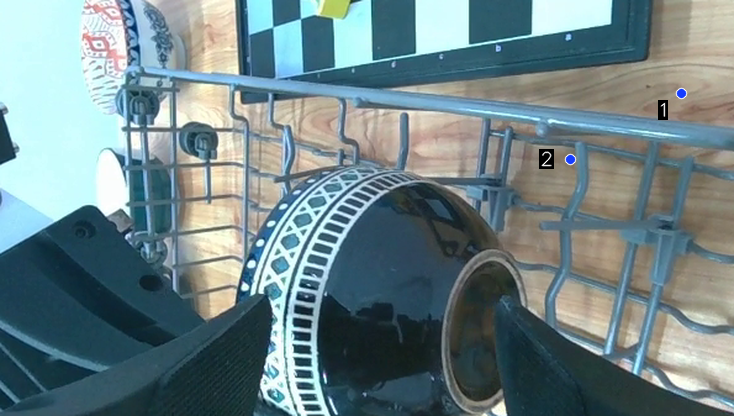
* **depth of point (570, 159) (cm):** 24.3
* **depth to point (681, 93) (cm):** 20.5
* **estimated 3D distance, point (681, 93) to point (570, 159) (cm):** 5.4
